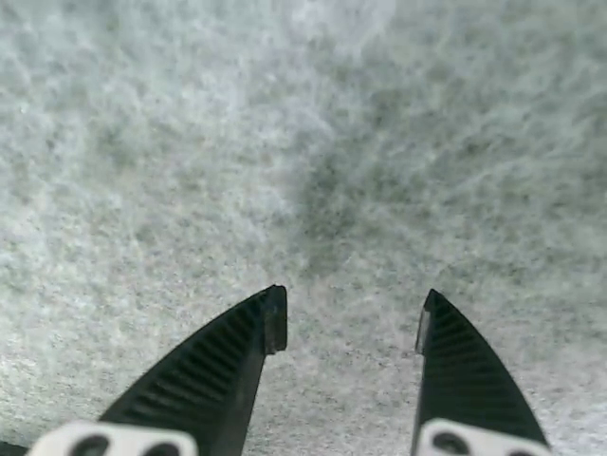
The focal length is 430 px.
[request] Looking at this photo, what's the depth of the point at (166, 275)? Use a full sentence.
[reply] The z-distance from the camera to the point at (166, 275) is 13.4 cm.
[request] Looking at this photo, what's the depth of the point at (395, 84)? Use a full sentence.
[reply] Measured from the camera, the point at (395, 84) is 8.9 cm away.
[request] dist the point at (166, 275) to the point at (254, 222)? Use a full sentence.
[reply] The point at (166, 275) and the point at (254, 222) sit about 3.8 cm from each other.
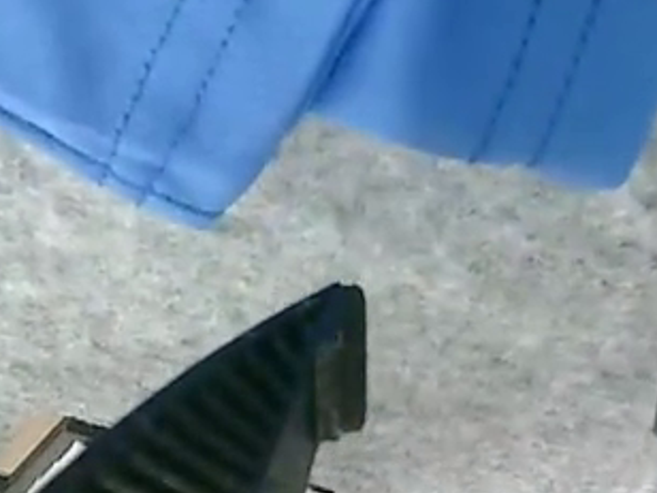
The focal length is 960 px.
[request] Looking at this photo, what's the depth of the point at (393, 90)? Use a full sentence.
[reply] The z-distance from the camera to the point at (393, 90) is 12.3 cm.
[request] Looking at this photo, what's the depth of the point at (269, 248)? Use a full sentence.
[reply] Measured from the camera, the point at (269, 248) is 16.5 cm away.
[request] dist the point at (269, 248) to the point at (568, 438)? Use a full sentence.
[reply] The point at (269, 248) and the point at (568, 438) sit about 7.3 cm from each other.
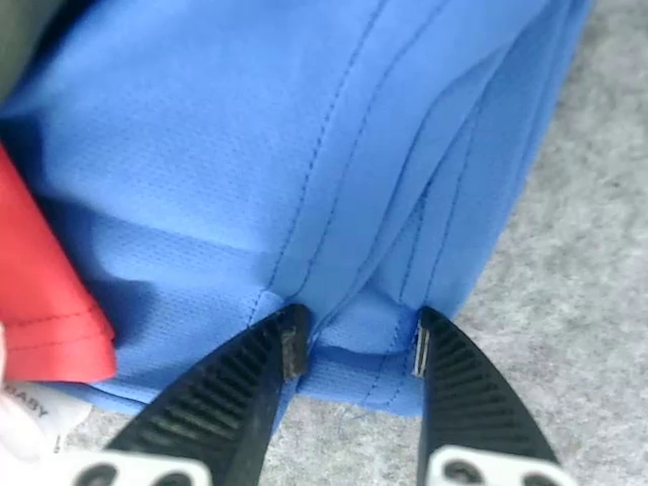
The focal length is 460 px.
[request] Looking at this photo, what's the depth of the point at (66, 356)? Use a full sentence.
[reply] The z-distance from the camera to the point at (66, 356) is 11.1 cm.
[request] Looking at this photo, what's the depth of the point at (487, 469)? Use a full sentence.
[reply] Measured from the camera, the point at (487, 469) is 7.2 cm away.
[request] dist the point at (330, 457) to the point at (487, 469)? Use a full sentence.
[reply] The point at (330, 457) and the point at (487, 469) sit about 7.5 cm from each other.
